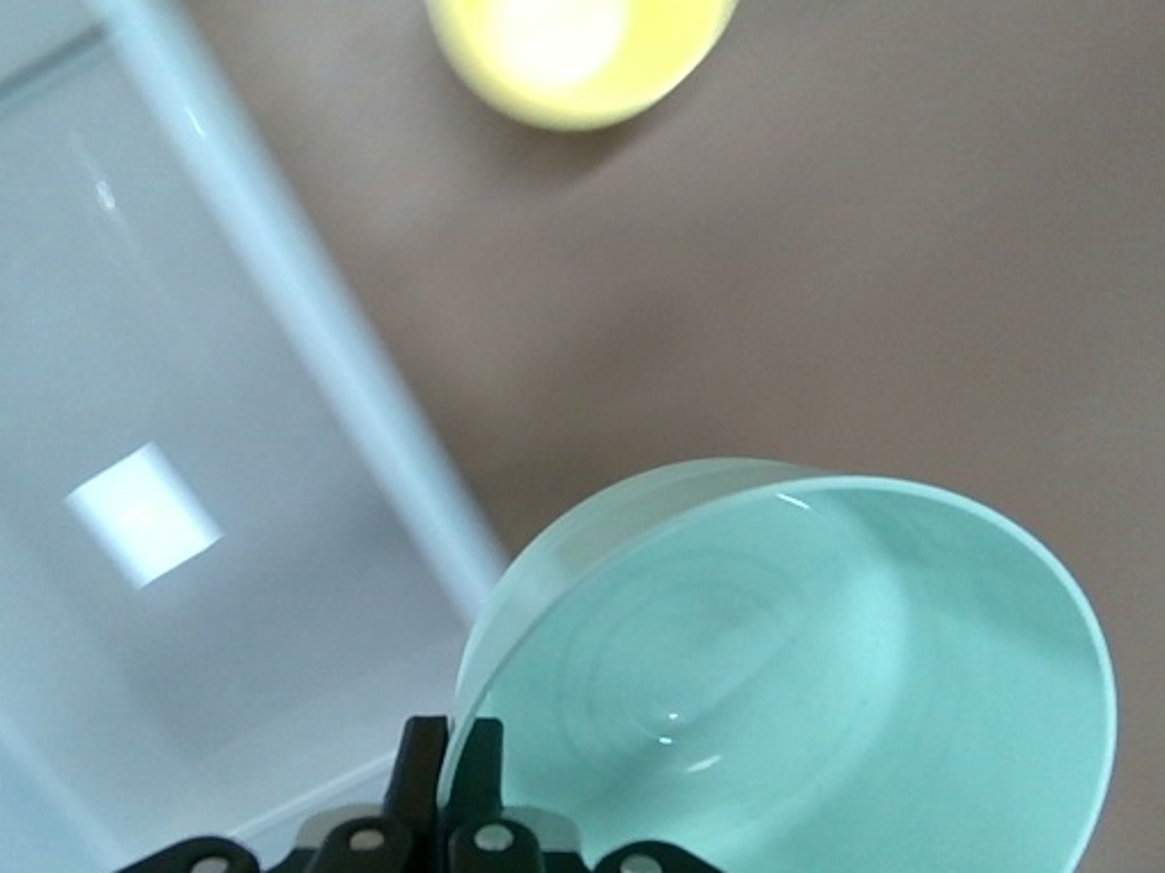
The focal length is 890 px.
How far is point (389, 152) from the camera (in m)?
0.308
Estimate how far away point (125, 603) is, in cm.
35.7
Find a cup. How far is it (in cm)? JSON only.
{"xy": [835, 685], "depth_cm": 20.5}
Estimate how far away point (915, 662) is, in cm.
19.8
